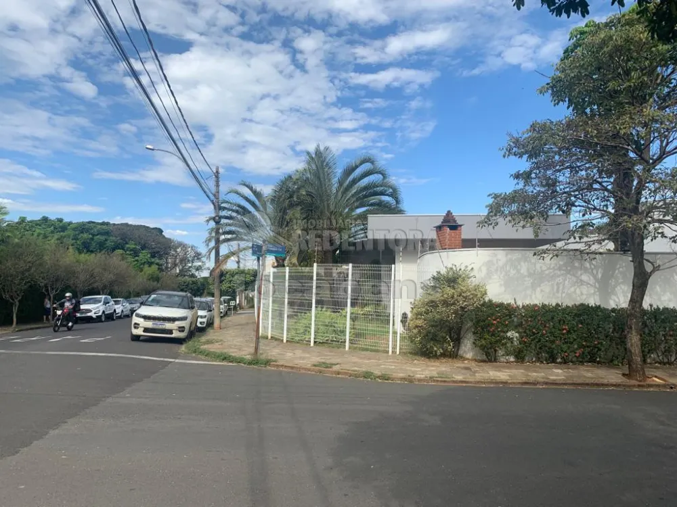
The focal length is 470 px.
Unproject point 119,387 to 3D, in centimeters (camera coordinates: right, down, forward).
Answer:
(-375, 229, 799)

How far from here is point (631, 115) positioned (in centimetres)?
879

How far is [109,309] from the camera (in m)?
30.3

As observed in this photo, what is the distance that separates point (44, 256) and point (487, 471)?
24.2 m

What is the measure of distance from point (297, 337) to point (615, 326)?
8.61 m

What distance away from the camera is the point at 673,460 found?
4.98 m

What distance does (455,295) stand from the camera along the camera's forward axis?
11391 mm

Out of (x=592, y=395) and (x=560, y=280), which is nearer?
(x=592, y=395)

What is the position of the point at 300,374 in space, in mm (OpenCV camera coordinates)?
(-817, 2626, 10133)

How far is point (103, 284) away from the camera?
3644 cm

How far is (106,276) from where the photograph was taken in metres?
35.9

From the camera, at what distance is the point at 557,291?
38.6 ft

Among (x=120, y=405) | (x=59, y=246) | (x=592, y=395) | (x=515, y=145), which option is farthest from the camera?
(x=59, y=246)

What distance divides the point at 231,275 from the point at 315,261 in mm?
44395

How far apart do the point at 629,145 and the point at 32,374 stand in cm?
1229

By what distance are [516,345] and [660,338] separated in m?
3.30

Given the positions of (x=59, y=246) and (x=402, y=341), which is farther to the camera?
(x=59, y=246)

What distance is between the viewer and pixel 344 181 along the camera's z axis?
18359 mm

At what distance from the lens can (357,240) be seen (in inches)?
761

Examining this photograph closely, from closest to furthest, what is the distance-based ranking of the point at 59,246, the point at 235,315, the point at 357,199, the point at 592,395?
the point at 592,395 < the point at 357,199 < the point at 59,246 < the point at 235,315

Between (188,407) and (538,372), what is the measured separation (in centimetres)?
747

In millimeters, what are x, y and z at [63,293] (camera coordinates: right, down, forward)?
(-17966, 2636, 30516)

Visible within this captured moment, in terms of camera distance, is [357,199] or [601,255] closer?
[601,255]
